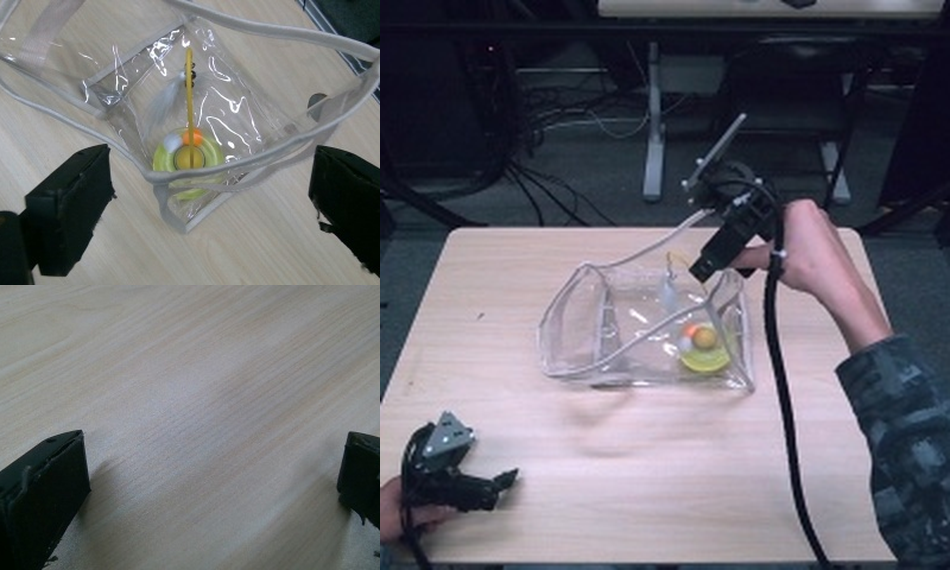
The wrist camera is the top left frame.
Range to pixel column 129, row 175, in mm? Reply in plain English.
Measured from the camera, pixel column 129, row 175 is 348 millimetres away.
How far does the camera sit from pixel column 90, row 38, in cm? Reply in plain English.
From where the picture was taken, pixel column 90, row 38 is about 36.5 centimetres away.
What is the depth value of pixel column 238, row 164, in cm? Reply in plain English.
The distance from the camera to pixel column 238, row 164 is 16.3 centimetres.
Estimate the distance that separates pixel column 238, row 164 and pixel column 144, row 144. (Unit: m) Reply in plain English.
The 3D distance between pixel column 238, row 164 and pixel column 144, row 144 comes to 0.214 metres.
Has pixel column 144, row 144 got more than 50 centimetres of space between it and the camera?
No
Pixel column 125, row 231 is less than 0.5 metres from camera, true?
Yes
